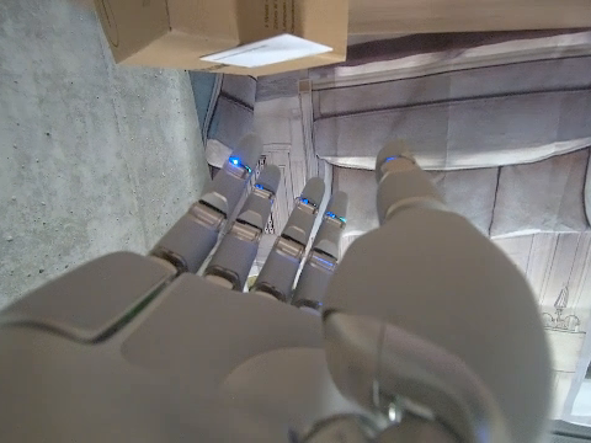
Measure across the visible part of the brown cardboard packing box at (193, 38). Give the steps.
Real size ≈ 20.3 cm
Edge pixels: (106, 38), (347, 38)
Apparent size = 347 - 106 = 241 px
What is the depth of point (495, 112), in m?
0.518
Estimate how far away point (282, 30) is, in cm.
19.1
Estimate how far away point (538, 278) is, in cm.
62.5
